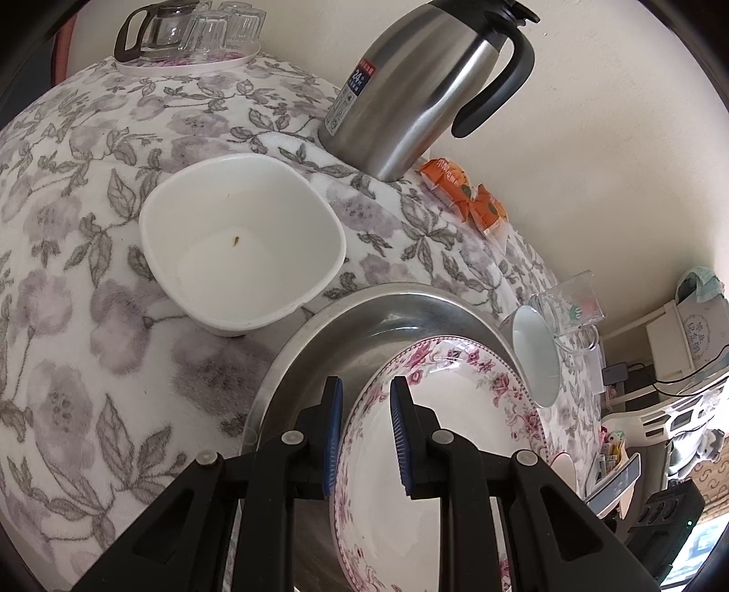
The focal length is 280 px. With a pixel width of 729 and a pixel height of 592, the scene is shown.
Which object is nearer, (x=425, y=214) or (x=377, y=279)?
(x=377, y=279)

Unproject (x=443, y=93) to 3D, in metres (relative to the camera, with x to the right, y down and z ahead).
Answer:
(0.077, -0.213, 0.200)

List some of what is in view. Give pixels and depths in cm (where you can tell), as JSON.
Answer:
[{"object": "round steel pan", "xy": [387, 313], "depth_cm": 15.7}, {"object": "steel thermos jug", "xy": [428, 86], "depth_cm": 19.6}, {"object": "floral-rimmed plate", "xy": [479, 410], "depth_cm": 18.8}, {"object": "glass pot", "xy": [167, 32]}, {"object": "white round bowl", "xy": [536, 359], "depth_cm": 28.4}, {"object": "floral tablecloth", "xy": [68, 273]}]

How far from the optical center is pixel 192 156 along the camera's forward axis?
0.599 feet

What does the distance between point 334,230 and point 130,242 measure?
0.499ft

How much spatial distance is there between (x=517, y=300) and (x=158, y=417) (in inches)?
16.51

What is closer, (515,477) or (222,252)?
(515,477)

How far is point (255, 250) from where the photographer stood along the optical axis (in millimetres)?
196

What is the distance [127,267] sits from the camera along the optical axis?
0.140 metres

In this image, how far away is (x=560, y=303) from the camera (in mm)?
333

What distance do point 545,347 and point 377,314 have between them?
252 millimetres

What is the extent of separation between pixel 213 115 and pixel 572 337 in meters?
0.695

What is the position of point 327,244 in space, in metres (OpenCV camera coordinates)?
(-0.022, -0.042, 0.165)

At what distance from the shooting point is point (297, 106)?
0.961ft

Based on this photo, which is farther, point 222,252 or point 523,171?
point 523,171

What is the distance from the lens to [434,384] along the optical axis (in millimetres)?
173

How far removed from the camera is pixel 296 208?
174 mm

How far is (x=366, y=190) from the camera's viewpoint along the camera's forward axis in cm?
27.7
